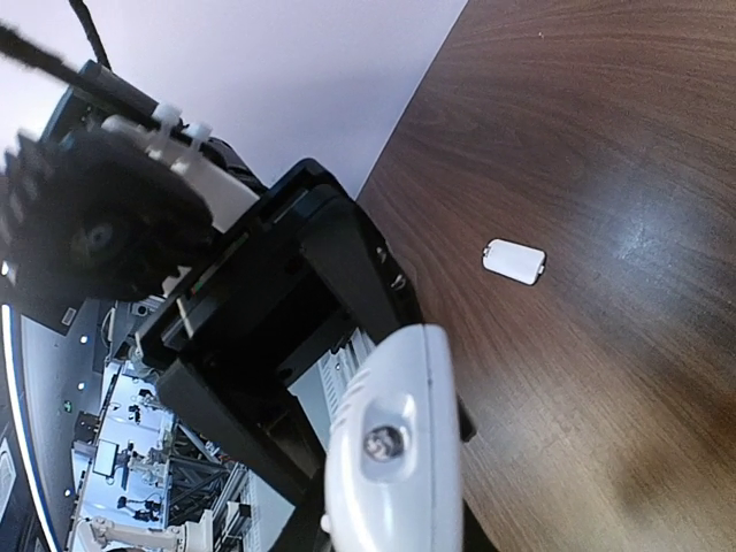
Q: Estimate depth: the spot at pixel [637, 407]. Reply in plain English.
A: The distance from the camera to the spot at pixel [637, 407] is 18 centimeters.
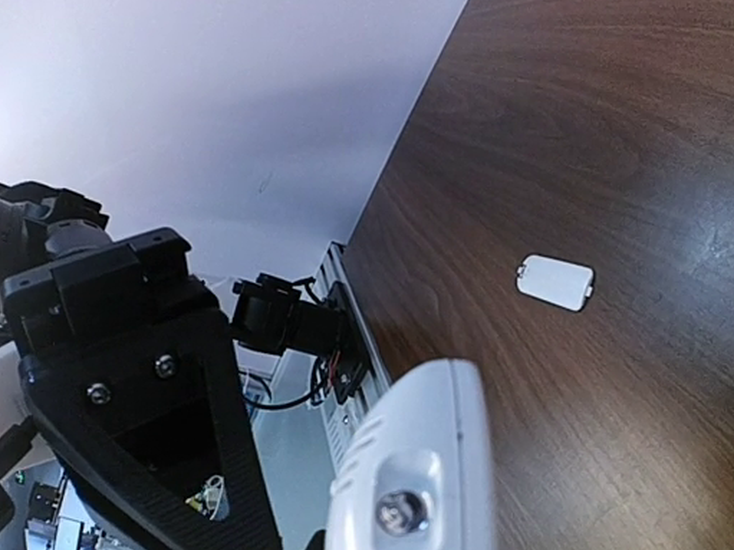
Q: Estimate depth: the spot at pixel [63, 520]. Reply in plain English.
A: The distance from the camera to the spot at pixel [63, 520] is 288 centimeters.
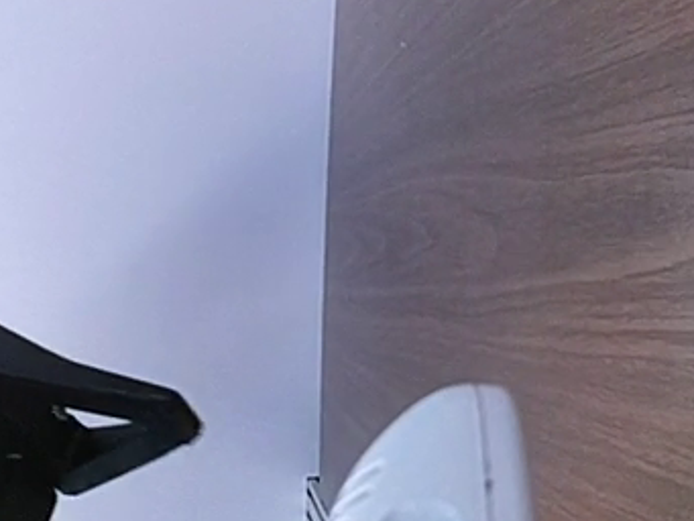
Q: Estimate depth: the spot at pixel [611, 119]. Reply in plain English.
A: The distance from the camera to the spot at pixel [611, 119] is 22 centimeters.
